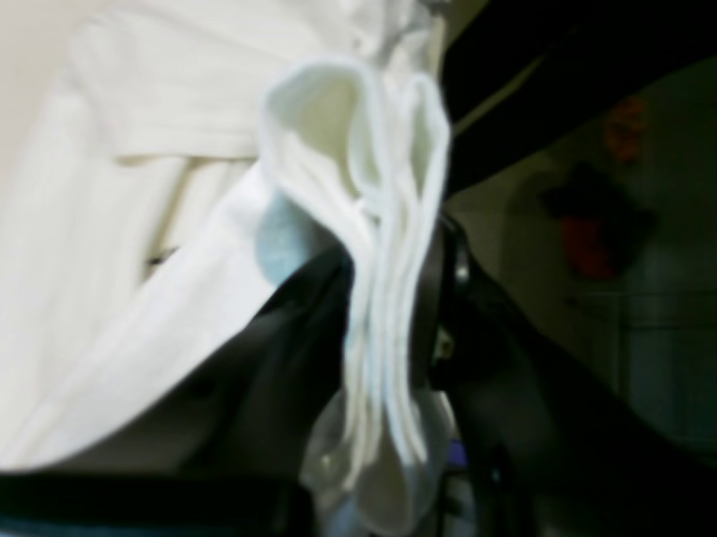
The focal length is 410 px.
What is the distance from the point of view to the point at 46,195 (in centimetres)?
18.0

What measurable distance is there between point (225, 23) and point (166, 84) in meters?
0.05

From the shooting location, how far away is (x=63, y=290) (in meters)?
0.18

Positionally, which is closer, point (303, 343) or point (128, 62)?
point (303, 343)

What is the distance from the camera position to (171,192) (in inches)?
8.14

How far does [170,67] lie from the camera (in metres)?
0.20

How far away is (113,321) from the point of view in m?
0.18

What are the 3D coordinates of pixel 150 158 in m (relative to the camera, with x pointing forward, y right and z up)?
(0.201, -0.096, 0.052)

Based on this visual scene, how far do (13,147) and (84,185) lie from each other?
2.8cm

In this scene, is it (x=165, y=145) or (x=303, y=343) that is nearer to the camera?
(x=303, y=343)

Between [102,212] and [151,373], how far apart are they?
75mm

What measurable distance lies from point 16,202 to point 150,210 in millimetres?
47

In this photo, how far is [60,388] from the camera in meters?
0.17

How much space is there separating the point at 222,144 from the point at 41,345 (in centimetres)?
11.6

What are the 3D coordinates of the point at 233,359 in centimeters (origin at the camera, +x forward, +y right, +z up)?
(7.1, -2.1, -1.5)

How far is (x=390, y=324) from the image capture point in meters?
0.09

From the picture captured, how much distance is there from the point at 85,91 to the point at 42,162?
0.122ft

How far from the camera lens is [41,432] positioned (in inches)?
6.29

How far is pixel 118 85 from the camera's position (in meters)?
0.19

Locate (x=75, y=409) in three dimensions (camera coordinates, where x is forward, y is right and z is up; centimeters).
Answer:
(16.3, -10.6, -5.3)
